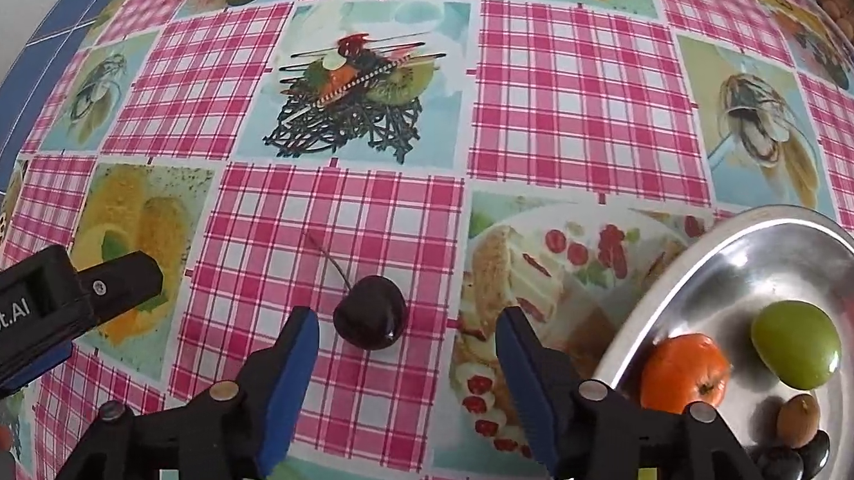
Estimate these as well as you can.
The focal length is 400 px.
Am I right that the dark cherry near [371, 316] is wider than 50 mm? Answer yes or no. no
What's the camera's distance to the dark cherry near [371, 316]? 0.136 m
